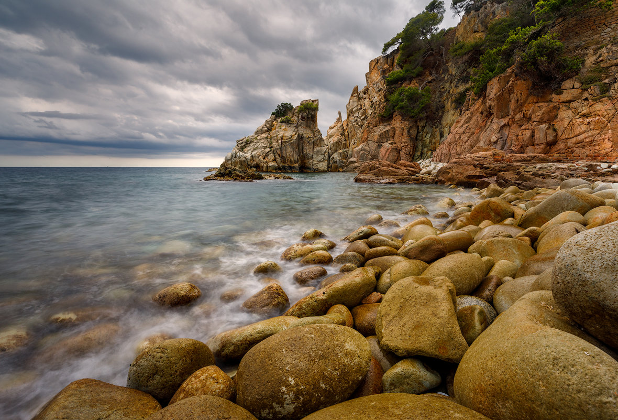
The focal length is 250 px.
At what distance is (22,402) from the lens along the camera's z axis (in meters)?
2.37

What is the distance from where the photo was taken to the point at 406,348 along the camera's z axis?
2.09 meters

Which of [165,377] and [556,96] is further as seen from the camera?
[556,96]

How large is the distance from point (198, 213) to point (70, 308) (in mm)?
8182

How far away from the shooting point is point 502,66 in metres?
21.6

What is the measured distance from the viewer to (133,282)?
15.4 feet

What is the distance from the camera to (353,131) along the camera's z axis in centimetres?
5531

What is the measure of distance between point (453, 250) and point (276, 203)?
10.9 meters

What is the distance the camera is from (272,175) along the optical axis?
42844 mm

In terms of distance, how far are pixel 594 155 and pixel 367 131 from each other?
101 ft

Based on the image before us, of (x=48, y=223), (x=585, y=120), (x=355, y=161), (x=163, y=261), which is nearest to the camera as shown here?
(x=163, y=261)

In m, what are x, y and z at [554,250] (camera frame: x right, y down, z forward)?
(2.96, 0.48, 2.96)

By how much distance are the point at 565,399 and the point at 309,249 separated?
4541 millimetres

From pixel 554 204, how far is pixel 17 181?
52043mm

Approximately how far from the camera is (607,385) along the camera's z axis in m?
1.14

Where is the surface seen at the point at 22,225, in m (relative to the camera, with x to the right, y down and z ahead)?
(-10.67, 0.58, 9.16)

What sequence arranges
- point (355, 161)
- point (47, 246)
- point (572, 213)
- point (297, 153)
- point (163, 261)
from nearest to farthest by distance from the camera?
point (572, 213), point (163, 261), point (47, 246), point (355, 161), point (297, 153)

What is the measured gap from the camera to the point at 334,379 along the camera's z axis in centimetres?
180

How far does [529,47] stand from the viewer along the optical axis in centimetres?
1762

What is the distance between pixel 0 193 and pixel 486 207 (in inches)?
1164

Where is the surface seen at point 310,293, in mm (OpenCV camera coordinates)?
(22, 1400, 4141)

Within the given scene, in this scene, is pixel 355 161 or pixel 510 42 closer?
pixel 510 42

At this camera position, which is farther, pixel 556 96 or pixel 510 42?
pixel 510 42
